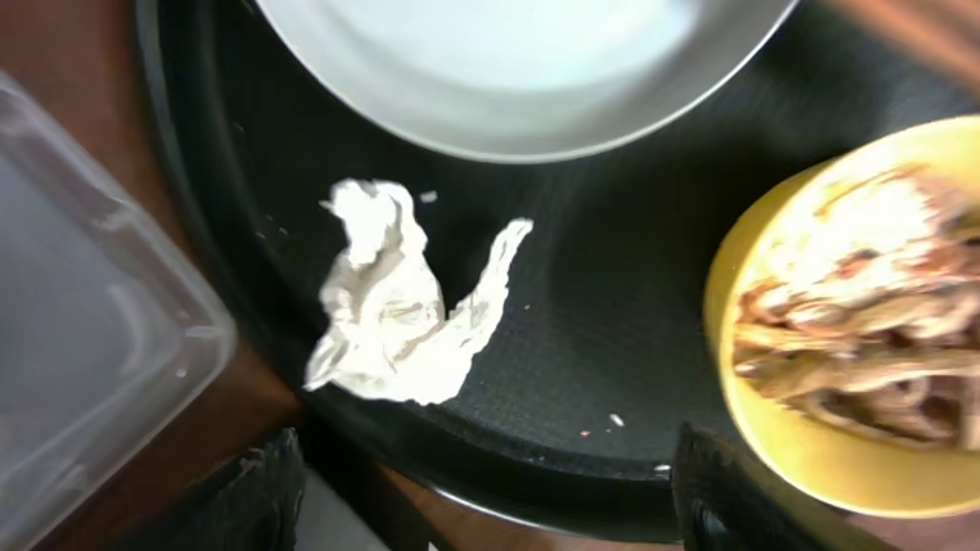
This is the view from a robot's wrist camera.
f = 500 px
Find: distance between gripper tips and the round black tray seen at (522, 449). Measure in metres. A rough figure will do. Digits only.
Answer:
0.12
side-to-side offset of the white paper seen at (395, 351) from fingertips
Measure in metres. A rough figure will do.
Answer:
0.03 to the left
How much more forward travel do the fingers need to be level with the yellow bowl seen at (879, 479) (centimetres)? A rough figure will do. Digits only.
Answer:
4
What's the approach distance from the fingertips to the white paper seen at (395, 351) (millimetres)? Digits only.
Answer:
61
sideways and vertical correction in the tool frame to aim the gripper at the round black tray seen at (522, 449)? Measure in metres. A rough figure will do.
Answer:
0.01 to the right; 0.08 down
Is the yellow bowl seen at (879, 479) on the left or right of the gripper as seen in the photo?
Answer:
right
